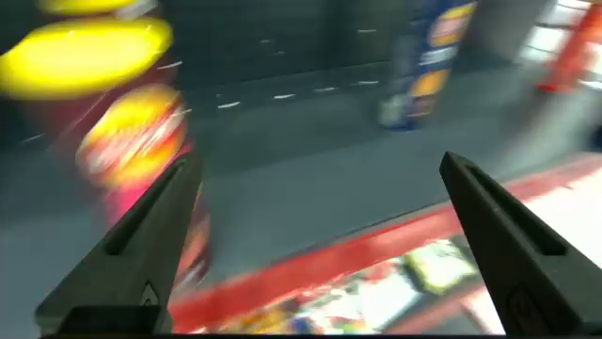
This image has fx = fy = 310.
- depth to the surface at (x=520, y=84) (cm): 64.6
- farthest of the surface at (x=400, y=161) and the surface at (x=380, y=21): surface at (x=380, y=21)
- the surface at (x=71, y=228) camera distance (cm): 30.8
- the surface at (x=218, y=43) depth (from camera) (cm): 42.9
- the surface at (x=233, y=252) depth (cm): 29.3
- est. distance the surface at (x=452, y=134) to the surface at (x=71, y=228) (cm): 50.7
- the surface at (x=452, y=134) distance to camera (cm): 47.3
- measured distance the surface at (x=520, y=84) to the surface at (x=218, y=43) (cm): 61.8
